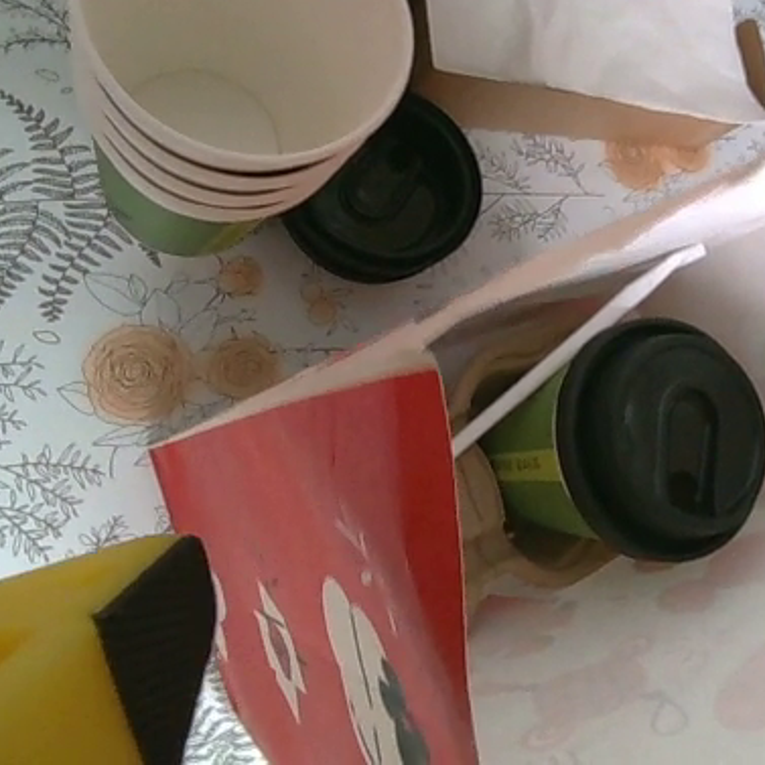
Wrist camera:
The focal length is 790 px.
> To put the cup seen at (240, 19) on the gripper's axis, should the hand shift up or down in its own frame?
up
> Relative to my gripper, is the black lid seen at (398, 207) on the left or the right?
left
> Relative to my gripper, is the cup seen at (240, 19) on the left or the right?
left
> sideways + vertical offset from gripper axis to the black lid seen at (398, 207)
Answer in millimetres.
left: 47 millimetres, down: 58 millimetres
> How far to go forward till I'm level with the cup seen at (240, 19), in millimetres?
207 millimetres
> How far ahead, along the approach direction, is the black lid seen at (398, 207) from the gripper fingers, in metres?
0.27 metres
